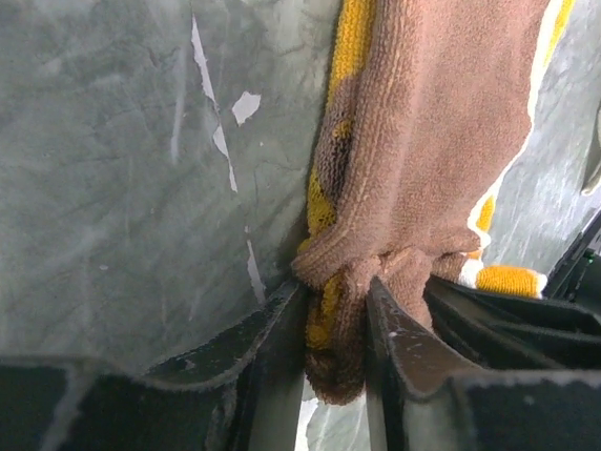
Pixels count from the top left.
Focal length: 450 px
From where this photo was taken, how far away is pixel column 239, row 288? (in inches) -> 5.3 inches
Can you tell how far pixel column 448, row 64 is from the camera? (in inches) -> 5.9 inches
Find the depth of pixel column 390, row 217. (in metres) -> 0.149 metres
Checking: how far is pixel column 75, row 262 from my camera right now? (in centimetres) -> 9.9 centimetres
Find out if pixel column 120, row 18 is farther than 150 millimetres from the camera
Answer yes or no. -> no
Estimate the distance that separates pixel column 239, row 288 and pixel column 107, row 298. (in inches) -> 1.5 inches
